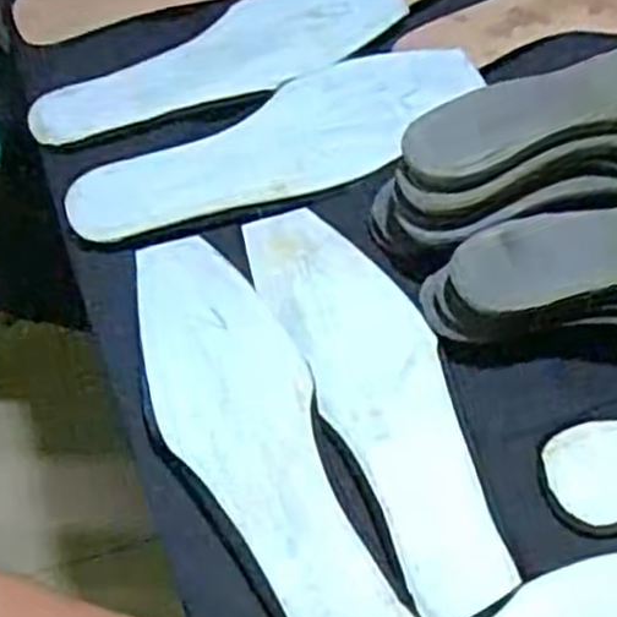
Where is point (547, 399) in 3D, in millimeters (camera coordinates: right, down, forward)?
(131, 50, 479)

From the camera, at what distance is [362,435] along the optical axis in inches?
18.45

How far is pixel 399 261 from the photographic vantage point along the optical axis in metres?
0.517

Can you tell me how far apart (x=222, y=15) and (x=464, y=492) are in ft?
1.263

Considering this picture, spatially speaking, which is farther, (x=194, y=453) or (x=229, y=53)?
(x=229, y=53)

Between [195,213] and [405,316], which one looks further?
[195,213]

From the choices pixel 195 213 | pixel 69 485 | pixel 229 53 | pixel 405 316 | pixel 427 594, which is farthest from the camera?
pixel 69 485

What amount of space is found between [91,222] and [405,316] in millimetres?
203

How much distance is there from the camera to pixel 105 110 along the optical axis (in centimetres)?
60.5

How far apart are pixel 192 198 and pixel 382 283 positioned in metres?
0.132

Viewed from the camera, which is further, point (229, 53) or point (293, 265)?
point (229, 53)

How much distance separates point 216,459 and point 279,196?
0.593 ft

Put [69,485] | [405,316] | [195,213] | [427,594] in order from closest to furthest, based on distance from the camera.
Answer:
[427,594]
[405,316]
[195,213]
[69,485]

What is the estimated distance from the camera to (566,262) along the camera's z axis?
18.15 inches

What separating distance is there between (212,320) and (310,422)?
0.084m

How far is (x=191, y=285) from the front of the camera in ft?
1.695

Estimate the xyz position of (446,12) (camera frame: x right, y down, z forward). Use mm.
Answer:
(103, -218, 671)

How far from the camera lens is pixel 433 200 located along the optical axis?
0.486 metres

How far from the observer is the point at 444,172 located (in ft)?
1.582

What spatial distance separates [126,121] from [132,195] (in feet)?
0.212

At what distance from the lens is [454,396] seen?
1.553 feet

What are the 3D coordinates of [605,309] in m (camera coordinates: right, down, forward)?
(0.159, 0.001, 0.473)

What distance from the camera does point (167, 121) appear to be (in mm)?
590
